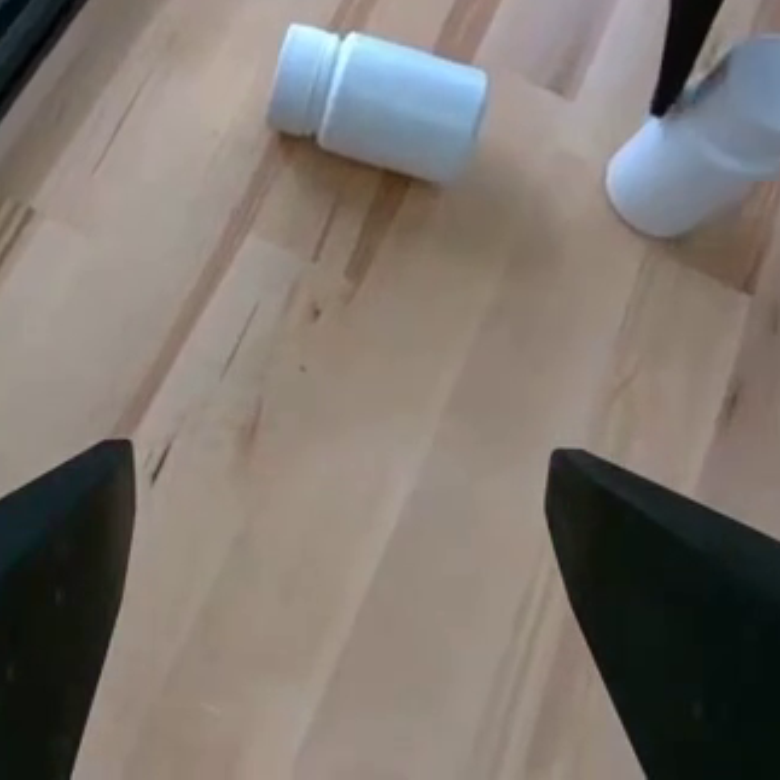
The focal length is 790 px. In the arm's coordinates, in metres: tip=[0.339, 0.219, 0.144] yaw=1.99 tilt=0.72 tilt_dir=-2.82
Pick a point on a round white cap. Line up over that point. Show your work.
Round white cap: pixel (303, 78)
Where the gripper would land: (282, 580)
Error right in the picture ≈ 0.004 m
Error up in the picture ≈ 0.155 m
Picture right, in the arm's axes = (cos(yaw), sin(yaw)) = (cos(1.99), sin(1.99)) = (-0.407, 0.913)
Picture up, in the arm's axes = (-sin(yaw), cos(yaw)) = (-0.913, -0.407)
Move = error right · picture right + error up · picture up = 0.004 · (-0.407, 0.913) + 0.155 · (-0.913, -0.407) = (-0.143, -0.059) m
New position = tip + move = (0.339, 0.219) + (-0.143, -0.059) = (0.196, 0.160) m
Distance to move = √((-0.143)² + (-0.059)²) = 0.155 m
Lined up already (within 0.02 m)? 0.155 ≥ 0.02, so no
